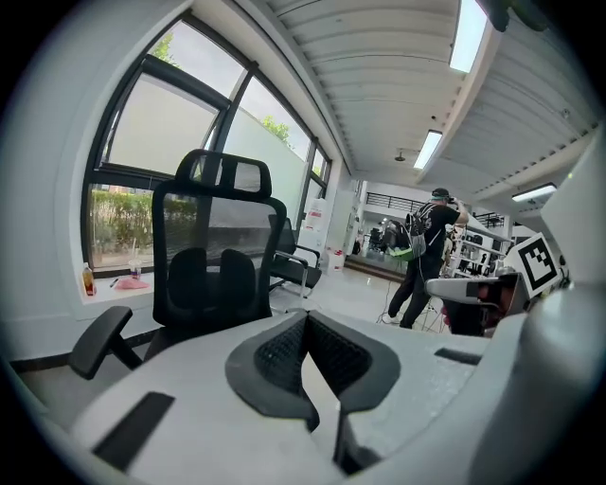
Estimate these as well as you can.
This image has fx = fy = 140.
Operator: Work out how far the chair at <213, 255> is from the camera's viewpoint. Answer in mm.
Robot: ~477 millimetres
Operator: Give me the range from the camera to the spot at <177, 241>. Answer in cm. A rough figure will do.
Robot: ~41 centimetres
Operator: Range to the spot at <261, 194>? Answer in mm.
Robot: ~551 millimetres
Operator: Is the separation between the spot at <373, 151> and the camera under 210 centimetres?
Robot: no
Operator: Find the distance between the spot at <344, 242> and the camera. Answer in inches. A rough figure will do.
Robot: ~126 inches
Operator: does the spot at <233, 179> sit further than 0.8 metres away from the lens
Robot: no
